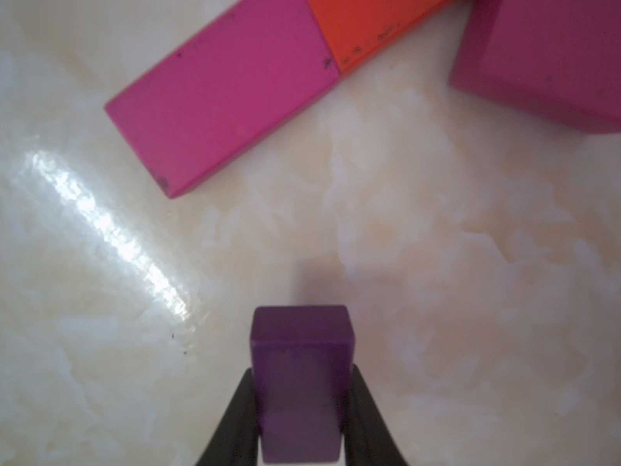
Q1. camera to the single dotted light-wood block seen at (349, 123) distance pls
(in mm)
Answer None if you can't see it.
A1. None

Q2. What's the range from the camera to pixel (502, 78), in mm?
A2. 81

